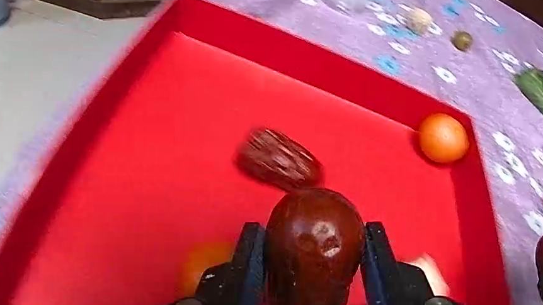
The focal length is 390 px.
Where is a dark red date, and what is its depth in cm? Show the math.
Position in the image: (271, 158)
Endpoints: (244, 143), (320, 181)
Apparent size = √((320 - 244)² + (181 - 143)²) = 85 px
Real size ≈ 4.3 cm
Distance = focal length · real size / apparent size = 390 · 4.3 / 85 = 19.7 cm
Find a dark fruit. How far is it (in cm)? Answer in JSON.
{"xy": [313, 229], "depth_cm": 10.2}
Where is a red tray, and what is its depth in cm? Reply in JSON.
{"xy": [142, 181], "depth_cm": 17.6}
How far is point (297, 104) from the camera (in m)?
0.26
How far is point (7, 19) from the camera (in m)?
1.17
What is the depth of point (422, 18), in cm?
41.7
